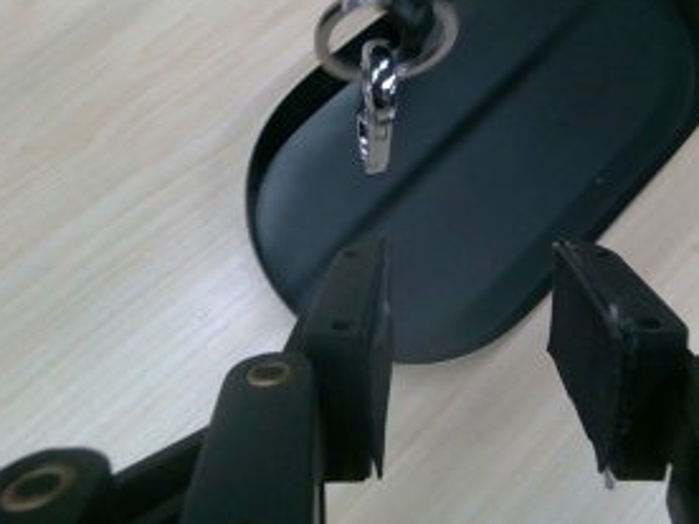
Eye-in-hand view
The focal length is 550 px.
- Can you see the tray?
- Yes.
